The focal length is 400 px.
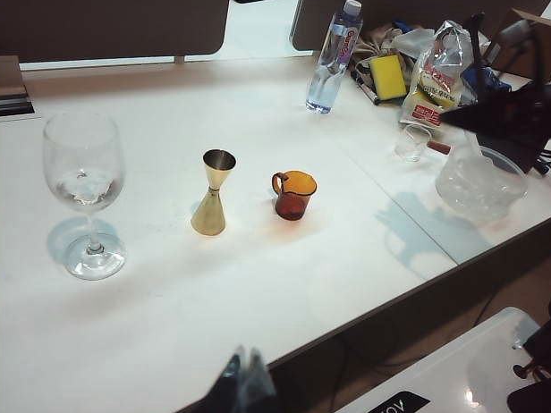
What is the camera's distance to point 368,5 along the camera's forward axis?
1062 mm

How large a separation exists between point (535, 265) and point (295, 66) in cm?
140.4

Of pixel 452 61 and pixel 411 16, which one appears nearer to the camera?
pixel 452 61

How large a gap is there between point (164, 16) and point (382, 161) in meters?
0.533

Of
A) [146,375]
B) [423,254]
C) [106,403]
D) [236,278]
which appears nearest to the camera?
[106,403]

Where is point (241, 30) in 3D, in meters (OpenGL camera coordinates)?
(-0.094, 0.495, -1.151)

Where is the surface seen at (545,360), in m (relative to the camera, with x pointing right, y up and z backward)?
(0.368, -0.211, -0.546)

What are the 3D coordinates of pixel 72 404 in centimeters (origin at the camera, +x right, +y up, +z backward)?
(-20.3, -19.9, -41.3)

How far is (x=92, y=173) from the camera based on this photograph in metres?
0.412

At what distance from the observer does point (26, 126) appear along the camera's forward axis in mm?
684

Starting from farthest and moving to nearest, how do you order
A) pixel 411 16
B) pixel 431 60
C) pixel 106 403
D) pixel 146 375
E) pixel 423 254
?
pixel 411 16, pixel 431 60, pixel 423 254, pixel 146 375, pixel 106 403

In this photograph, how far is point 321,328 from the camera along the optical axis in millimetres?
535

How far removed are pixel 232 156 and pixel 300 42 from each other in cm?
64.2

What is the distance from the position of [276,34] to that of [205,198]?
2.588 ft

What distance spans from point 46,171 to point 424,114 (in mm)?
792

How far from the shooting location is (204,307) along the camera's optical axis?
20.43 inches

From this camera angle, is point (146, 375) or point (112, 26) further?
point (112, 26)

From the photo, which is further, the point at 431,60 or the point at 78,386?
the point at 431,60

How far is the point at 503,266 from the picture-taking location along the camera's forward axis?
66.13 inches

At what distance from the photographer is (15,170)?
0.613 m

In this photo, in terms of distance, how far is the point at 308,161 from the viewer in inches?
31.11

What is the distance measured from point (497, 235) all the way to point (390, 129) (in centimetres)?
34.1

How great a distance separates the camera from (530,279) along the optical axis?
1.663 metres
